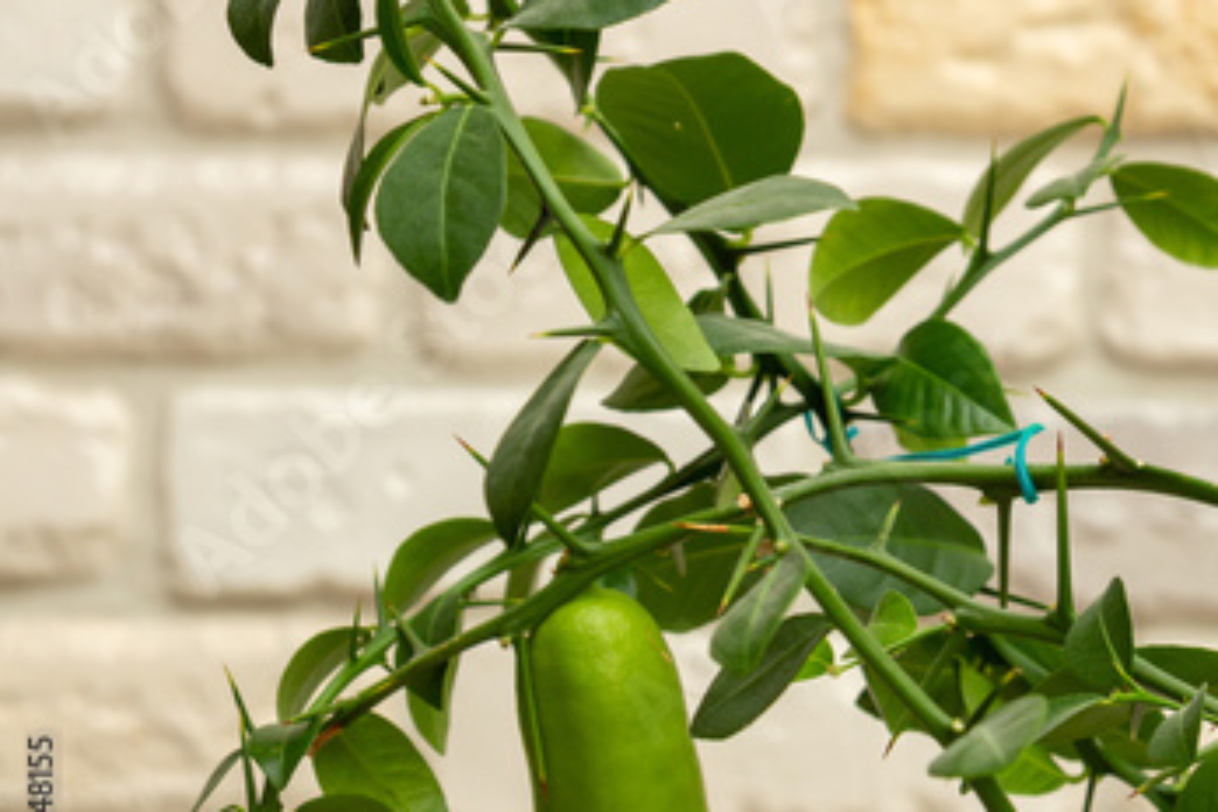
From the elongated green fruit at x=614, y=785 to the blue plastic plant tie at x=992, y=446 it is 0.093 meters.
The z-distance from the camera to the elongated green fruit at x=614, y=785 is 0.449 meters.
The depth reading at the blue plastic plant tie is 0.505 meters.
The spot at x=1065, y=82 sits 0.923 meters from the camera.
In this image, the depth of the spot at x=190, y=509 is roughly 0.939 meters.
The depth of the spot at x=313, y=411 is 0.934 meters.
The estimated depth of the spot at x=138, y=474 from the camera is 0.946 meters.
